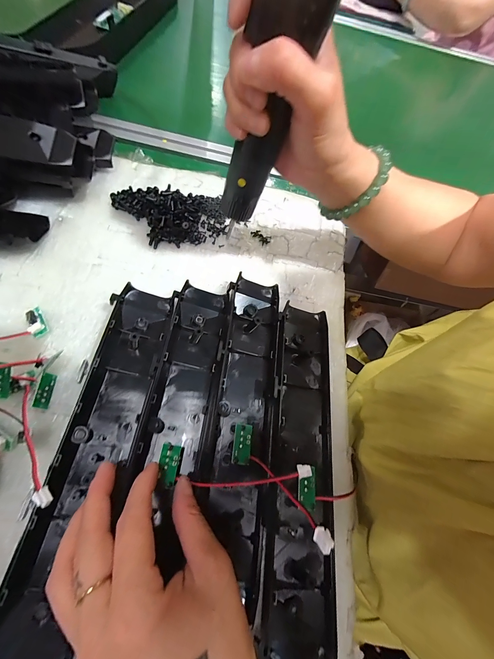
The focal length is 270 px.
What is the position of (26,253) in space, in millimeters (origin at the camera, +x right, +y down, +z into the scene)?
(-233, -81, 284)

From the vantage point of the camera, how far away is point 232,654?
0.13 m

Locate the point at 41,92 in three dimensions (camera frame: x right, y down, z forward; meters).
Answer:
(-0.229, -0.264, 0.299)

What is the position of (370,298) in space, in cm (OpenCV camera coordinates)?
(52.9, -13.4, 115.4)

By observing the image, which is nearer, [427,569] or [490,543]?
[490,543]

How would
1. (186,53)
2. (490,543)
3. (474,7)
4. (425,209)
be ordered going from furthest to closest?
(474,7), (186,53), (425,209), (490,543)

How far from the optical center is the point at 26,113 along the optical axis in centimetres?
30.5

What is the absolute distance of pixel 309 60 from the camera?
14.8 centimetres

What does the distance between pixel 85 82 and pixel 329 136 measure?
40.7 centimetres

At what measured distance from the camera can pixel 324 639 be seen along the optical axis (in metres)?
0.19

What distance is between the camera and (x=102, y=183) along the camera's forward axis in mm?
342

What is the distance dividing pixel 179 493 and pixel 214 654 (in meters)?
0.08

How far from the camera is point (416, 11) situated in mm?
698

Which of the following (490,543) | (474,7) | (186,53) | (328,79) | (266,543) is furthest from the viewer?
(474,7)

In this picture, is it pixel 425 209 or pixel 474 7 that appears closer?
pixel 425 209

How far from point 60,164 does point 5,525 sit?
325mm

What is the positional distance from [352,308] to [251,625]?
109.2 cm

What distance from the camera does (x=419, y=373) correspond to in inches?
7.30

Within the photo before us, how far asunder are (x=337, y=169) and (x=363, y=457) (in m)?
0.24

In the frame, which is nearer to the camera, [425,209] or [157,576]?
[157,576]

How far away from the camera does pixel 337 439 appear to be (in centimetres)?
25.7

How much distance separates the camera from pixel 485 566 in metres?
0.13

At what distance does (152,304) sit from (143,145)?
0.907ft
